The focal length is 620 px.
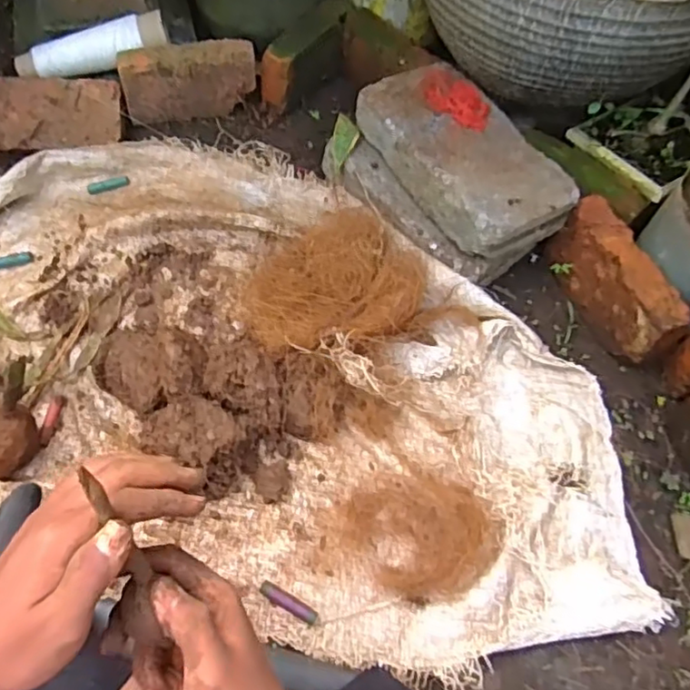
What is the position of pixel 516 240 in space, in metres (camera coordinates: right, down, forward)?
(0.199, -0.124, 0.746)

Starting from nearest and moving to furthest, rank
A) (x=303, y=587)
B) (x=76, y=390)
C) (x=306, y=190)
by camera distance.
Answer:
(x=303, y=587) → (x=76, y=390) → (x=306, y=190)

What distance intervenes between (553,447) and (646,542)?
127 millimetres

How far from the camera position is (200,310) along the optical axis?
766 mm

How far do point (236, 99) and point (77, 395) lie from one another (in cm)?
51.8

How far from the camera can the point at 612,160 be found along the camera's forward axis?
32.04 inches

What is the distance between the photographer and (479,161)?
764mm

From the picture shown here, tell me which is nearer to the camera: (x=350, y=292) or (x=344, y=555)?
(x=344, y=555)

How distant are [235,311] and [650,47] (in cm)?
54.9

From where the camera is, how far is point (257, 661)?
1.216ft

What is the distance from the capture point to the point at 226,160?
2.904 ft

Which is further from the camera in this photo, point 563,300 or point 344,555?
point 563,300

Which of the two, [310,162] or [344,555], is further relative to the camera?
[310,162]

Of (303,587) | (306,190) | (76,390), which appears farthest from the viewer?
(306,190)

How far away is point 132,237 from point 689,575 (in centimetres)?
74.1

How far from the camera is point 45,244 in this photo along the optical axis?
31.54 inches

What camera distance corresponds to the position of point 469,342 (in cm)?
76.6

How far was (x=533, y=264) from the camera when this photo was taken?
0.857 metres

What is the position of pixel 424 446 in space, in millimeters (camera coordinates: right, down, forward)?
(86, 112, 709)

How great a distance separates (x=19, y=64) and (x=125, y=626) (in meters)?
0.842

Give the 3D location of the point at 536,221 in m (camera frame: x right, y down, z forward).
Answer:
(0.218, -0.143, 0.732)

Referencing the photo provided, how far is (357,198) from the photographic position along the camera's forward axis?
2.739ft

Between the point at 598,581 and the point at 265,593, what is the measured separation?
32.2 cm
